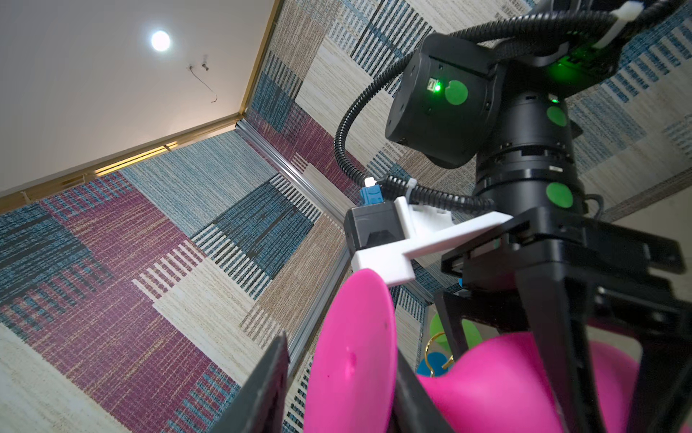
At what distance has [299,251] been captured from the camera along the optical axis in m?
0.749

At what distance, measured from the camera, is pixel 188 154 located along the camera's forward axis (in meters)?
0.703

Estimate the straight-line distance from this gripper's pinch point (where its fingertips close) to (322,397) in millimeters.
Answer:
26

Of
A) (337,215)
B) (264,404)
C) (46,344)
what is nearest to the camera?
(264,404)

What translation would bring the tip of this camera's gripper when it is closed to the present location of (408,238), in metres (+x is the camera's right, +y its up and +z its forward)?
(0.044, 0.035, 0.045)

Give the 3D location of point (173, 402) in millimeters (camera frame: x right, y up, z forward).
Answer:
(-277, -317, 425)

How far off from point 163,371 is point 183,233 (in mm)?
267

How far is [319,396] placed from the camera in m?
0.106

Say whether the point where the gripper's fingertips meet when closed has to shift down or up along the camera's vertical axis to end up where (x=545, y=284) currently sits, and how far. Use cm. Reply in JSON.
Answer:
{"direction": "up", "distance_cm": 2.2}

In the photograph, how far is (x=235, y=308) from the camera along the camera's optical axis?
0.561 meters

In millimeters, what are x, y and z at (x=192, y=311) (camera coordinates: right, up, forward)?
(-292, -200, 508)

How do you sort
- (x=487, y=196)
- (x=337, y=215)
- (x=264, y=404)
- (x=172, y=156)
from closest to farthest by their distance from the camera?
(x=264, y=404), (x=487, y=196), (x=172, y=156), (x=337, y=215)

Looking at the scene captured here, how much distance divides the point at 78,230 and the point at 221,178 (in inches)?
12.86

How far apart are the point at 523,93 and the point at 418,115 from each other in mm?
78

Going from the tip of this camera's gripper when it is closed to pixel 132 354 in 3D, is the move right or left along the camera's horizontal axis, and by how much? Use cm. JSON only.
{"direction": "left", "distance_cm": 34.8}

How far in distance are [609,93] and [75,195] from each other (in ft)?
3.644

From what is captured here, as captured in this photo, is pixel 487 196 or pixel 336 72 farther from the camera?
pixel 336 72

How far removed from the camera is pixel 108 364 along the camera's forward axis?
403 millimetres

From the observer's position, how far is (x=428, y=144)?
171mm

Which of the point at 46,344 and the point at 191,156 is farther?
the point at 191,156

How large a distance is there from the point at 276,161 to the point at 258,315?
1.653ft

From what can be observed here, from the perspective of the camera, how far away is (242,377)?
50.3 centimetres

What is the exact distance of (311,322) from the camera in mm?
595

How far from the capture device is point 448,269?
197 millimetres

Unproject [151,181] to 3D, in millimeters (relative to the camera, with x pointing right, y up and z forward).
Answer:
(-445, 63, 597)

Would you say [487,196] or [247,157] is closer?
[487,196]

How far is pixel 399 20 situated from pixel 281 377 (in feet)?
2.284
